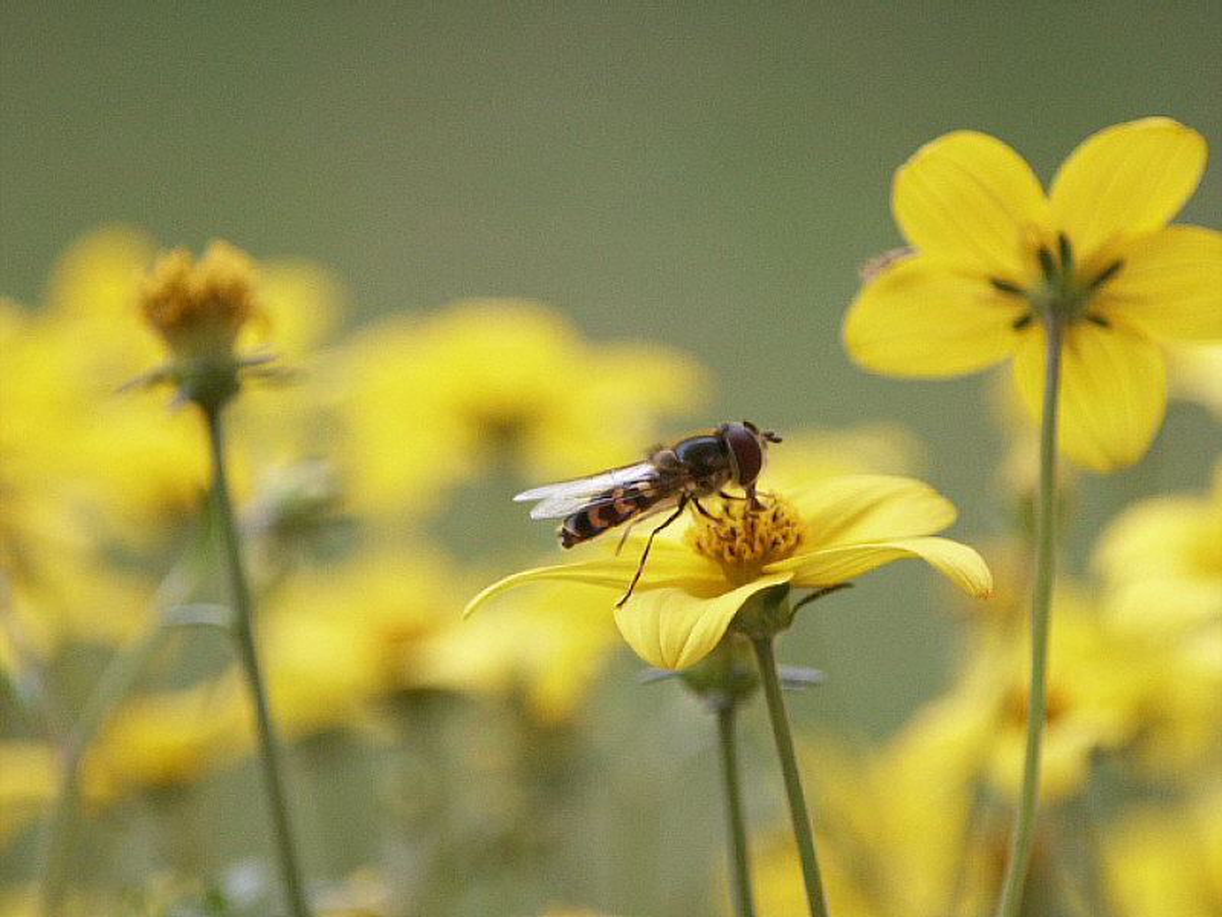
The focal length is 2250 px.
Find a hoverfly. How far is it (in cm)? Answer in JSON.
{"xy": [654, 488], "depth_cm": 13.6}
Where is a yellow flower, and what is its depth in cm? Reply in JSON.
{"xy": [764, 558], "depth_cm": 12.6}
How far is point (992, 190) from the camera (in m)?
0.128
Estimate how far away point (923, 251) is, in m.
0.131
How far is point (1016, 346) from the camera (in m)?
0.135
